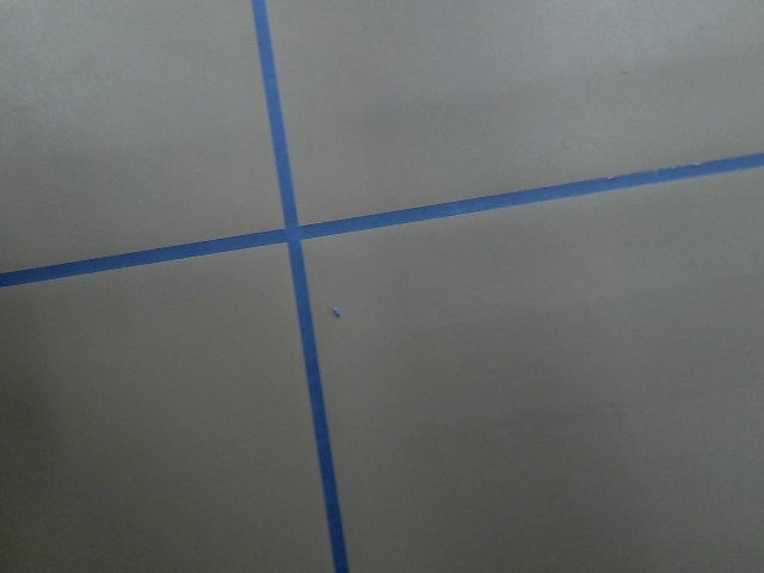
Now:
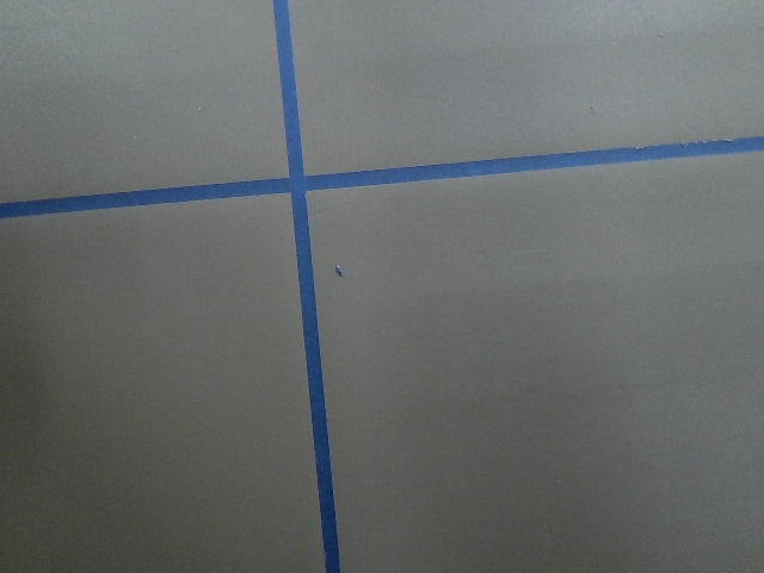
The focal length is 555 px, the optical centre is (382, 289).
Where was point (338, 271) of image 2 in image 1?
[335, 313]
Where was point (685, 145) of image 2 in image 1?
[655, 172]
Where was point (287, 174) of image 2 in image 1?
[282, 226]
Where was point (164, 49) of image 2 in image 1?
[162, 118]
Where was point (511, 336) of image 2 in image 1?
[503, 363]
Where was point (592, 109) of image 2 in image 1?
[564, 145]
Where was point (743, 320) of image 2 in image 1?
[725, 334]
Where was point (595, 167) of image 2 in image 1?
[571, 199]
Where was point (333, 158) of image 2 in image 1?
[324, 207]
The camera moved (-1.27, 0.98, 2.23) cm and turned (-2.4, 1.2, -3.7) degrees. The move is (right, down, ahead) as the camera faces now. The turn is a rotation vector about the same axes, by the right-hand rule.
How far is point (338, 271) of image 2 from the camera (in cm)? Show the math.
In image 1: (335, 313)
Lens distortion: small
Corrected for the turn = (335, 313) rotated by (2.4, -1.2, 3.7) degrees = (323, 286)
Shift in x = 323 − 338 = -15 px
Pixels from centre = 323 − 382 = -59 px
Depth = (focal length × move right − pixels from centre × move ahead) / shift = (555 × (-1.27) − (-59) × 2.23) / (-15) = (-704.85 − (-131.57)) / (-15) = -573.28 / (-15) = 38.2 cm
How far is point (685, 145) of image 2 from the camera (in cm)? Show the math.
In image 1: (655, 172)
Lens distortion: small
Corrected for the turn = (655, 172) rotated by (2.4, -1.2, 3.7) degrees = (651, 166)
Shift in x = 651 − 685 = -34 px
Pixels from centre = 651 − 382 = 269 px
Depth = (focal length × move right − pixels from centre × move ahead) / shift = (555 × (-1.27) − 269 × 2.23) / (-34) = (-704.85 − 599.87) / (-34) = -1304.72 / (-34) = 38.4 cm
